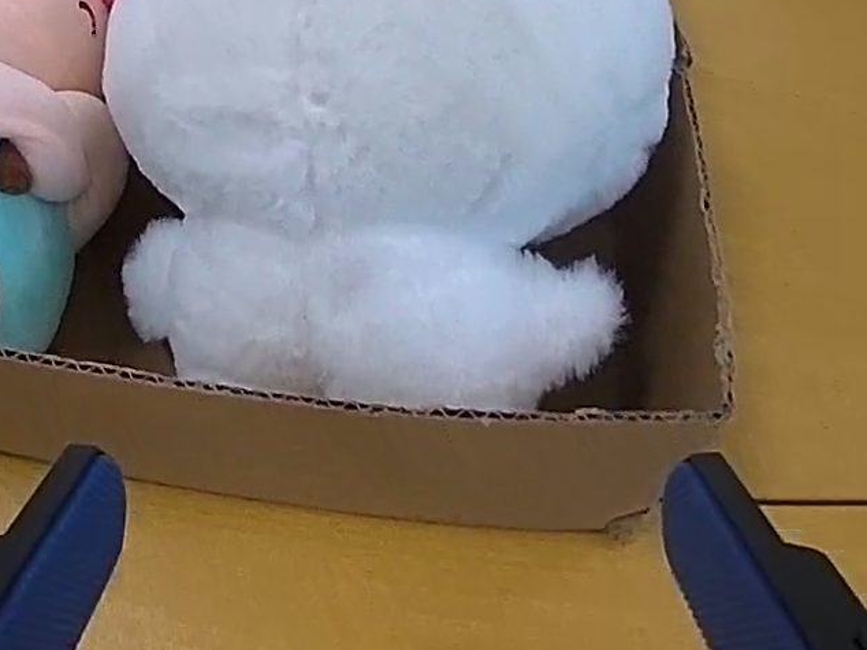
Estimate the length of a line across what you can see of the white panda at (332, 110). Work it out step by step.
Real span ≈ 14.9 cm
Opposite edges: (104, 87), (659, 144)
Span in pixels = sqrt((659 - 104)^2 + (144 - 87)^2) = 558 px
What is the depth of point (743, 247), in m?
0.325
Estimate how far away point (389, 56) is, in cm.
18.2
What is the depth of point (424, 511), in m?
0.233
